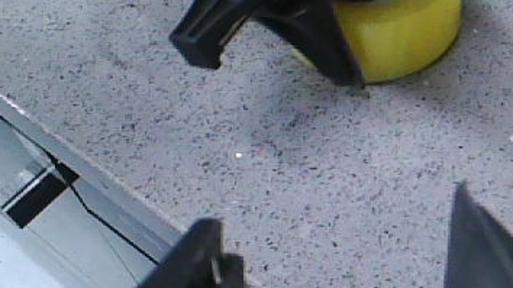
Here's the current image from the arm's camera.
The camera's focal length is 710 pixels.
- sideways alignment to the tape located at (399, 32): 3.4 centimetres right
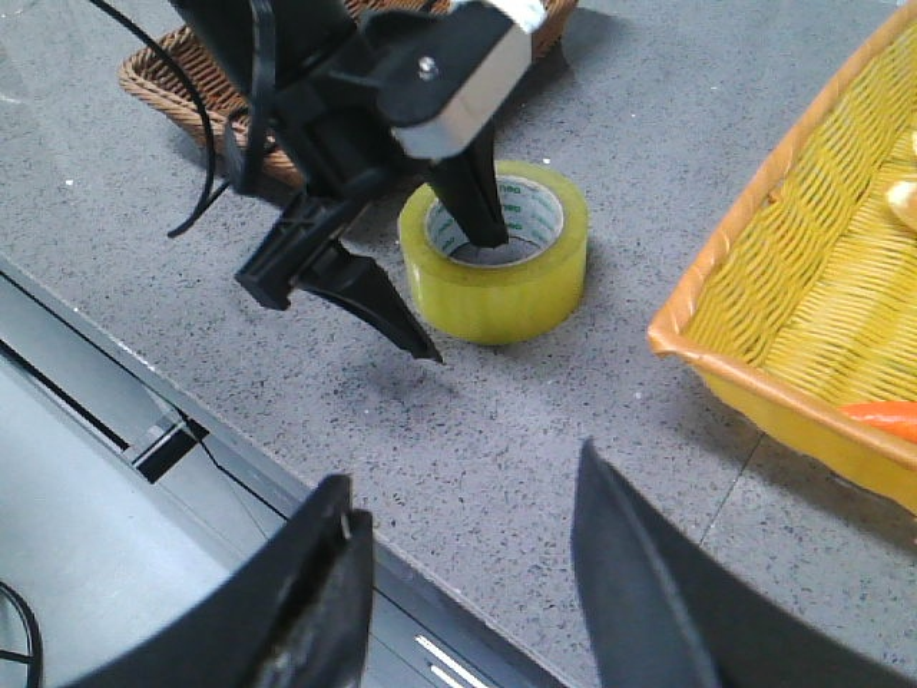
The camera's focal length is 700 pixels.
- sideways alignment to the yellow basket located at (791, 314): 17.6 centimetres right
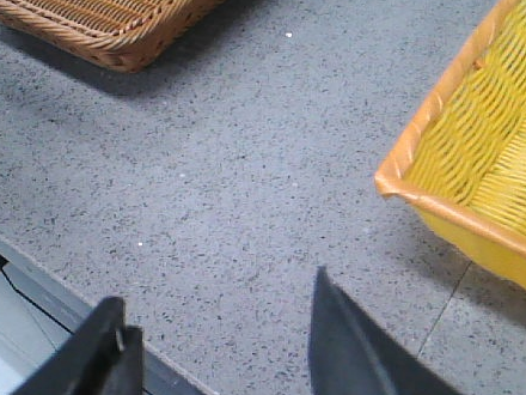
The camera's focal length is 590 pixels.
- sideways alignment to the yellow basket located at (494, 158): 17.8 centimetres right
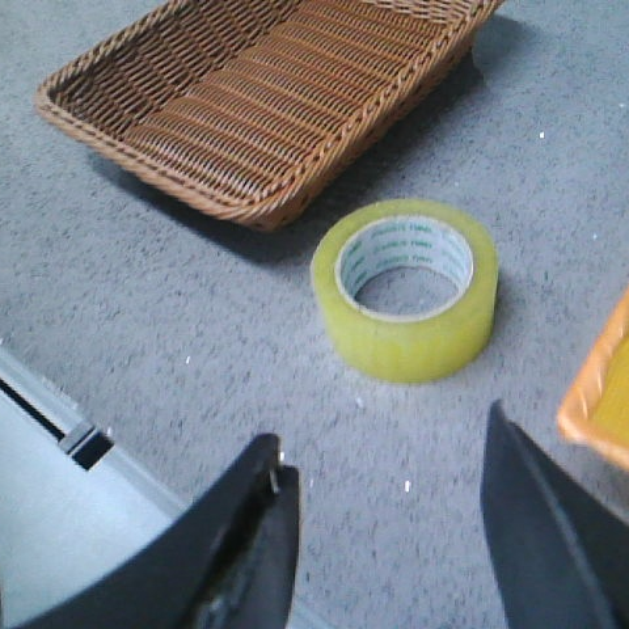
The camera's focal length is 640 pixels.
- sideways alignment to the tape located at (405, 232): 1.5 centimetres right
